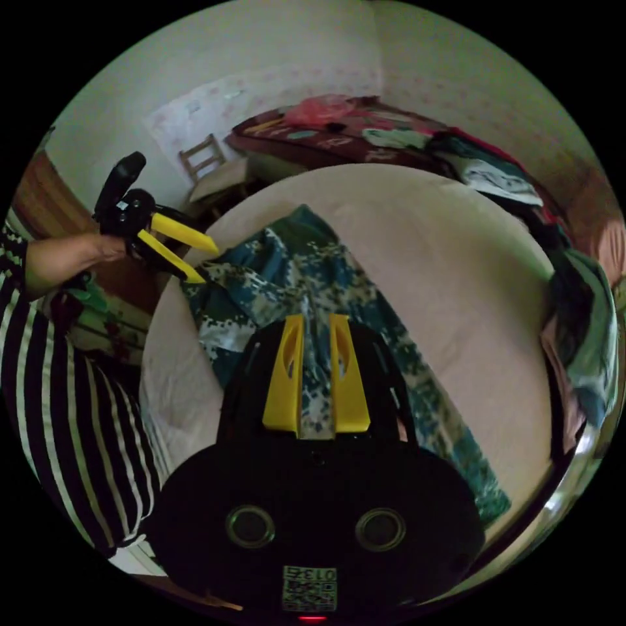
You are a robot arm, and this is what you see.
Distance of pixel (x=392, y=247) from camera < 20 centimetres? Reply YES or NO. NO
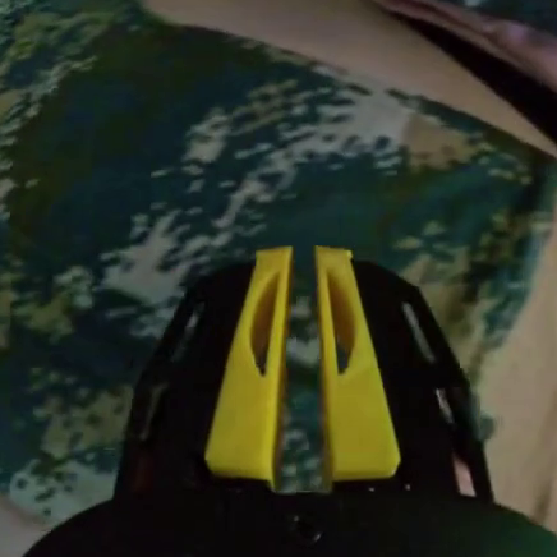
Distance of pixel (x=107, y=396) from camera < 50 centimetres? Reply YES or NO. YES
